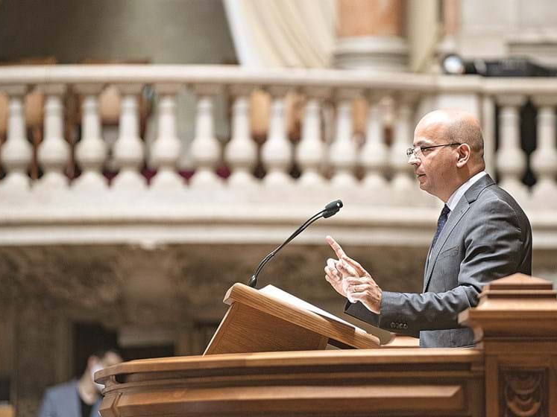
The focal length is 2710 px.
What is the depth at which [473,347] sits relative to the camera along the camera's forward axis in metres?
6.51

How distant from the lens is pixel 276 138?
51.4 feet

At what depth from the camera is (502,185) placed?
52.3 feet

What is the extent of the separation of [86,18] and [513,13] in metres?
5.71

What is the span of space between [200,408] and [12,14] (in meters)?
16.6

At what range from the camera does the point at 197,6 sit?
75.0 feet

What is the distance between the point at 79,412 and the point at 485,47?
413cm

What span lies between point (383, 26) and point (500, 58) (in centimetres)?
123

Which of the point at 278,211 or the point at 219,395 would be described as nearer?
the point at 219,395

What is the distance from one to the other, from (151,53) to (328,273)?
15.7 m

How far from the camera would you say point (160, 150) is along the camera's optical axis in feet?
51.1

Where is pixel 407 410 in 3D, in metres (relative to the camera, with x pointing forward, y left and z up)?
(5.85, -0.28, -0.44)

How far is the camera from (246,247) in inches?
616

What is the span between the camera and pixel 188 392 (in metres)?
6.18

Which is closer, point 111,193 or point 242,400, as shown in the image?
point 242,400

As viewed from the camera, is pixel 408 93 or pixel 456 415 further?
pixel 408 93

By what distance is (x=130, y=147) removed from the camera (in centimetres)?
1555

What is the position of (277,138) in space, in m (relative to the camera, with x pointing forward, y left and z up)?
(15.66, 0.00, 0.41)

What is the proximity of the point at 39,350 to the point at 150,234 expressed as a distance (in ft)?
9.35

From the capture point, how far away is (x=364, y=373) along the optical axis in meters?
5.89

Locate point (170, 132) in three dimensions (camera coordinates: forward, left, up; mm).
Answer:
(15723, 627, 439)
